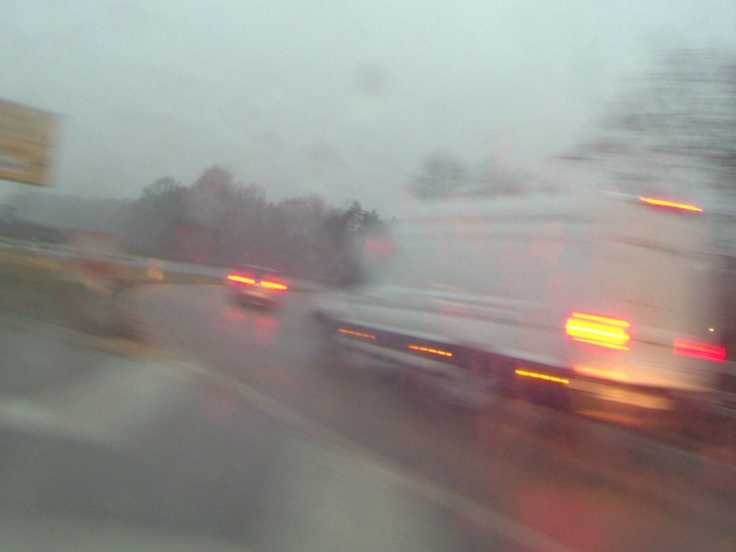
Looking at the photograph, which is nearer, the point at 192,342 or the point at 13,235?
the point at 13,235

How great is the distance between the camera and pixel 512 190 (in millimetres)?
7762

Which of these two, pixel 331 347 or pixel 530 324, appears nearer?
pixel 530 324

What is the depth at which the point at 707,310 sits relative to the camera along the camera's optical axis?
6886 mm

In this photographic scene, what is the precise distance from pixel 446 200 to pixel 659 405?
3750mm

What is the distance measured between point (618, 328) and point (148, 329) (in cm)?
746

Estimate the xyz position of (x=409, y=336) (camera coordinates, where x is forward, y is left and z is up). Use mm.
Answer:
(9074, -582, -802)

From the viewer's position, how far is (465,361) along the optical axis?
805cm

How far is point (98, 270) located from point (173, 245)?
1099mm

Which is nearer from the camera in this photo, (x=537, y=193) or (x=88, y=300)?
(x=537, y=193)

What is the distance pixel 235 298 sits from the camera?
22.5 meters

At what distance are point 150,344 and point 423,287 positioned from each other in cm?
369

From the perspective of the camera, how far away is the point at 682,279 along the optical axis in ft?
21.8

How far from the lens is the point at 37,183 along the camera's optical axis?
51.7 ft

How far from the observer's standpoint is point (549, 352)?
699 centimetres

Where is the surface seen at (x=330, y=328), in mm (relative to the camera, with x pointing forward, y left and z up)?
(10581, 596, -809)

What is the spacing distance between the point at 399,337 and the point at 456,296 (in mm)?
1370

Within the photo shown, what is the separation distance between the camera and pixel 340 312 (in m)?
10.8

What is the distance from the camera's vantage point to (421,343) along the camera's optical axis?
8.65 m

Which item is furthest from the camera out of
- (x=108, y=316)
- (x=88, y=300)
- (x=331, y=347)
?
(x=88, y=300)

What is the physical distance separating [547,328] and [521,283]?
64 cm

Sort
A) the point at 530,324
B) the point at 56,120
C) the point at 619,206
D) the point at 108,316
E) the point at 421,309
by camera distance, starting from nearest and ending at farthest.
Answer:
the point at 619,206, the point at 530,324, the point at 421,309, the point at 108,316, the point at 56,120

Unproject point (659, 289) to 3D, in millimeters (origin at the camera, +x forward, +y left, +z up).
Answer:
(6416, -2910, -125)
